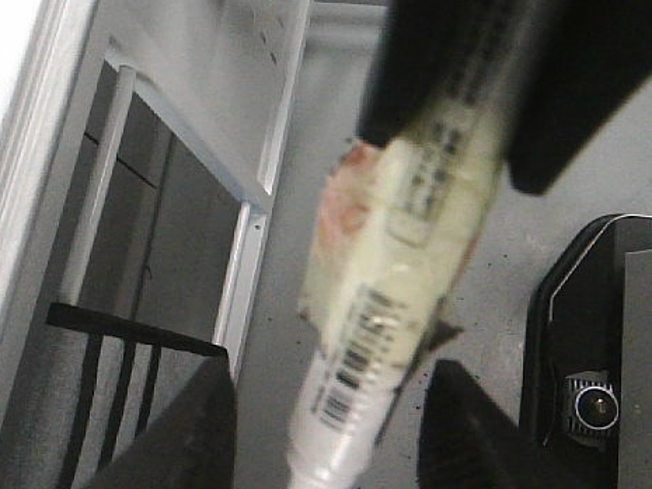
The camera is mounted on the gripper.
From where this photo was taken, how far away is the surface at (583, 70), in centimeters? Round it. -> 8
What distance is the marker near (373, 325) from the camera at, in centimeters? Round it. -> 9
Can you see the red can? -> no
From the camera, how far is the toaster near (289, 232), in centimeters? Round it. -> no toaster in view
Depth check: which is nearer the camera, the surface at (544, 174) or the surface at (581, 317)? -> surface at (544, 174)
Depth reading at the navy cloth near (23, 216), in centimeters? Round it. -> not in frame
